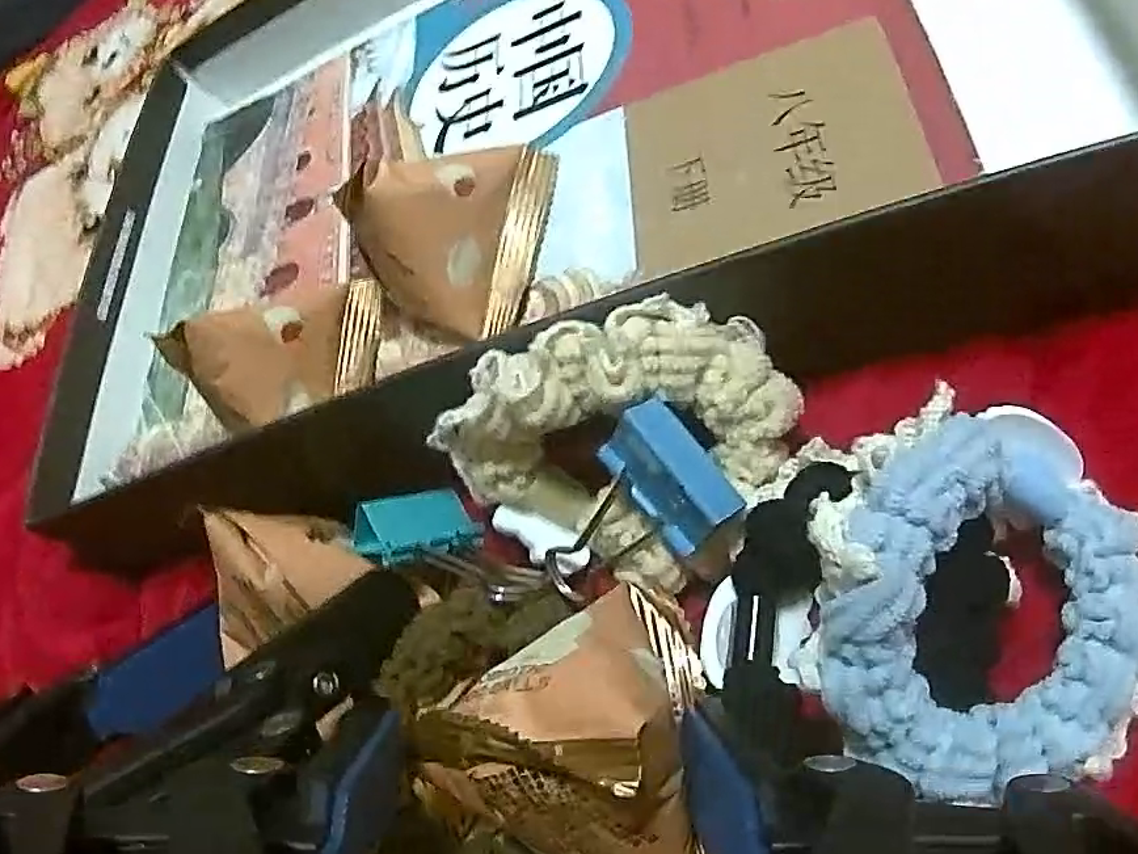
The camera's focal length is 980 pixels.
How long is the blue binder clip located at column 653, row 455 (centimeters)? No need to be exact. Maybe 3 centimeters.
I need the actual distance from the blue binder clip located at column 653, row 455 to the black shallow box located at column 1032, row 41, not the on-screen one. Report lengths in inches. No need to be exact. Approximately 6 inches.
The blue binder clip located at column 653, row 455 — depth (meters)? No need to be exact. Roughly 0.17 meters.
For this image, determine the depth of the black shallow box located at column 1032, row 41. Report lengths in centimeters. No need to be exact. Somewhere near 19 centimeters.
